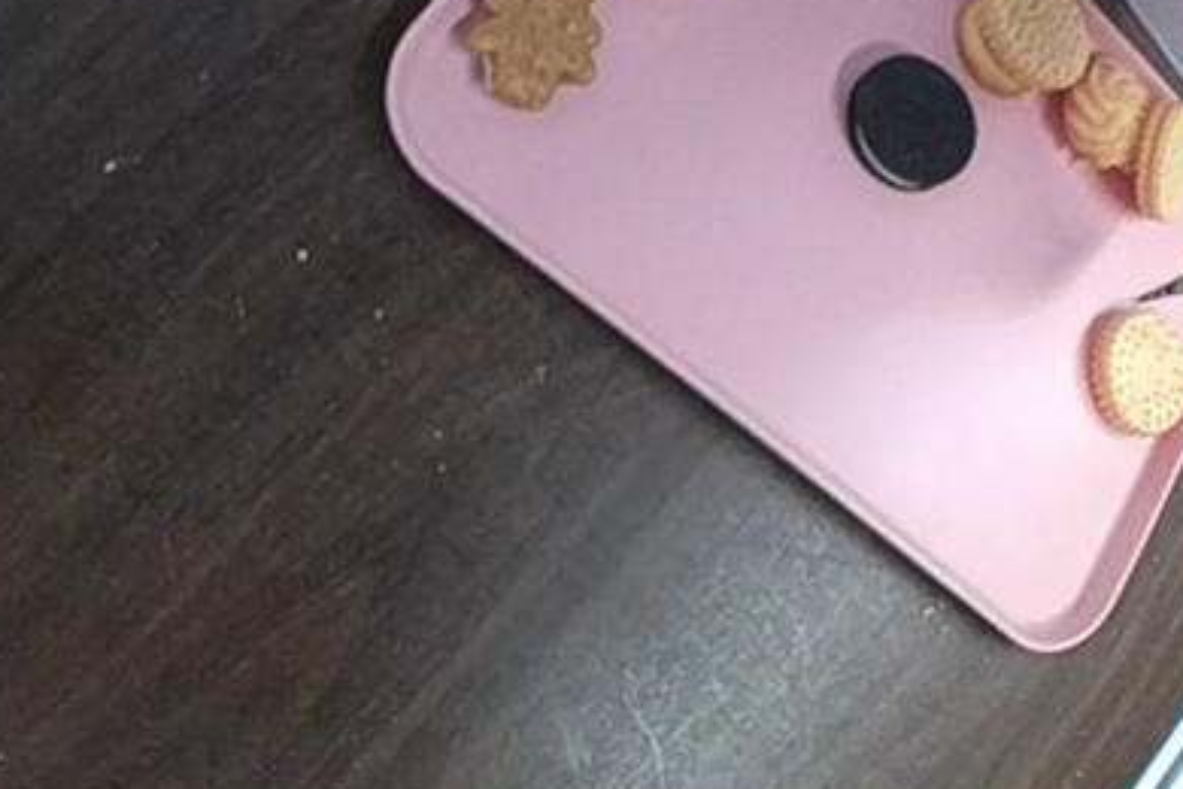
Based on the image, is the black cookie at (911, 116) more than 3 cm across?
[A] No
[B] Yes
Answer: B
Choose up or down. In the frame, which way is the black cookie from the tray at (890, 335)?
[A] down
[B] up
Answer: B
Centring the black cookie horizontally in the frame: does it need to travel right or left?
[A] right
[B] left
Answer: B
